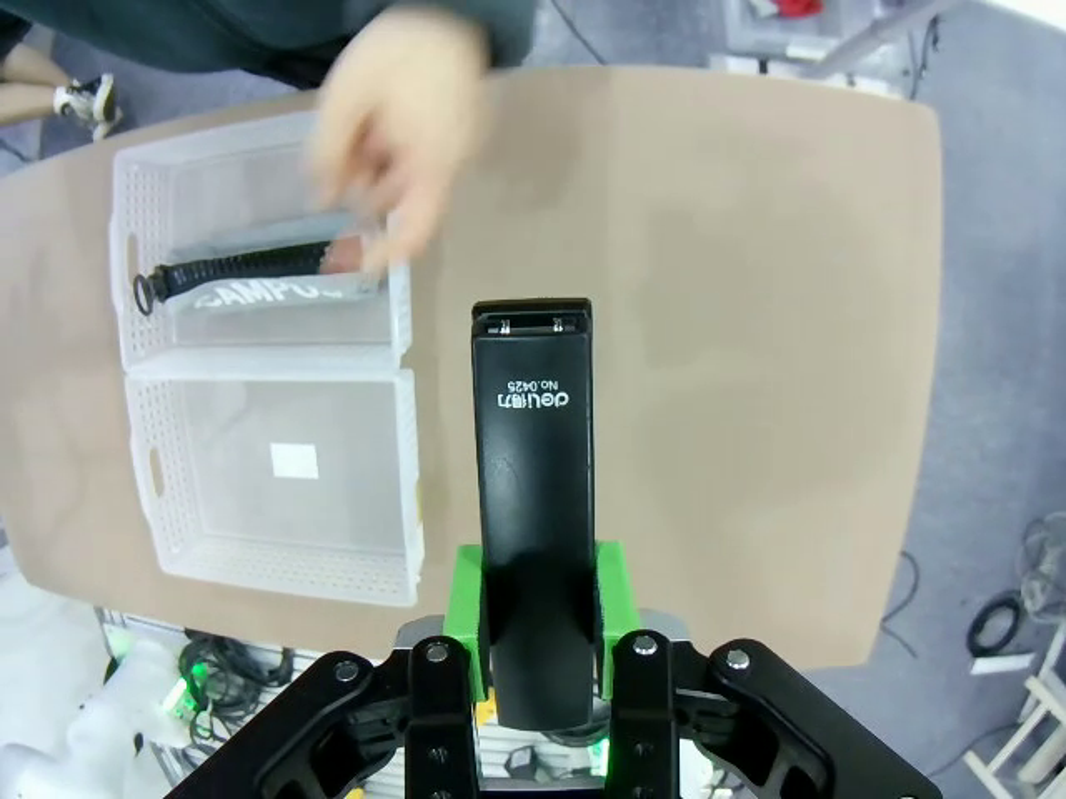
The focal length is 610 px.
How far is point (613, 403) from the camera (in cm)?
53.1
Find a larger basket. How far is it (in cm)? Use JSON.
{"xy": [157, 485], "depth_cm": 54.5}
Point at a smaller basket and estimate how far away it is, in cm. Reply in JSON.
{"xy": [127, 217], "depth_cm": 46.0}
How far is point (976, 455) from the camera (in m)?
1.35
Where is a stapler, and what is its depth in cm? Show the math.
Pixel: (533, 466)
Endpoints: (480, 517), (593, 514)
Size in the image = √((593 − 480)² + (517 − 514)²) = 113 px
Real size ≈ 2.5 cm
Depth = focal length × real size / size in the image = 610 × 2.5 / 113 = 13.5 cm
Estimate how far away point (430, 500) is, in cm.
57.0
